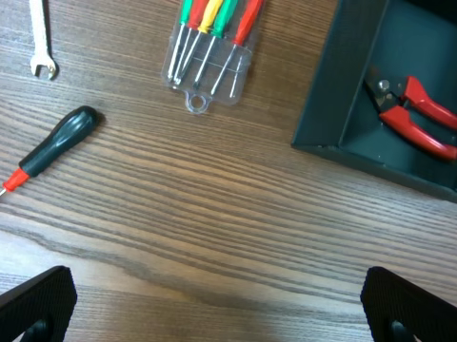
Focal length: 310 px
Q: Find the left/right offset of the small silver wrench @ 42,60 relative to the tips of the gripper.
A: 15.0 cm to the left, roughly.
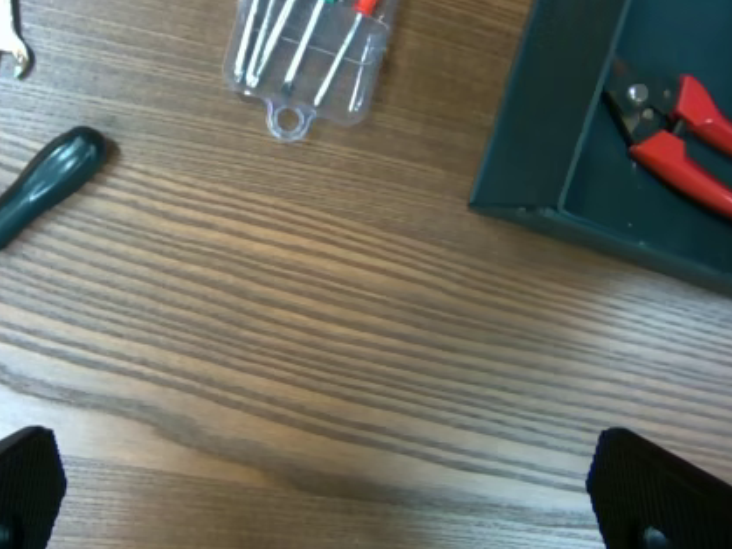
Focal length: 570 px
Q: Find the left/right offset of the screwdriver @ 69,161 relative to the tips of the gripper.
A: 11.7 cm to the left, roughly.
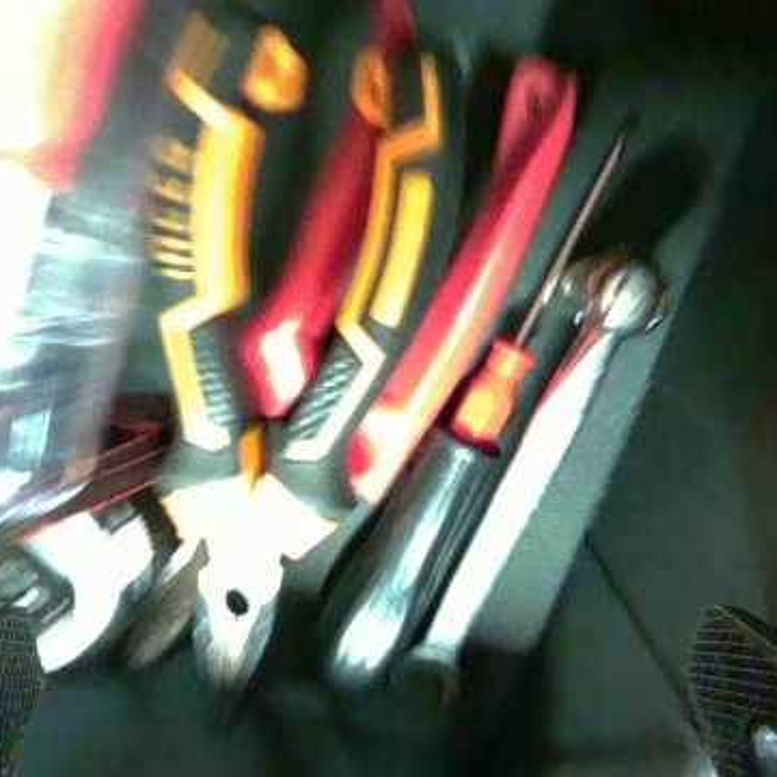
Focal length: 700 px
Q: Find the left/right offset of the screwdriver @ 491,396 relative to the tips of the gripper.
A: 2.7 cm to the right, roughly.
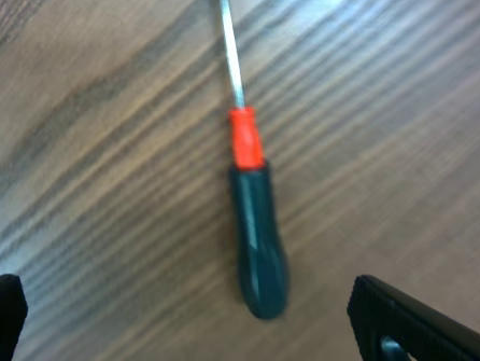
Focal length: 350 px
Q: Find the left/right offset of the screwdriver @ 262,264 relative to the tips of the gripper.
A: 3.2 cm to the right, roughly.
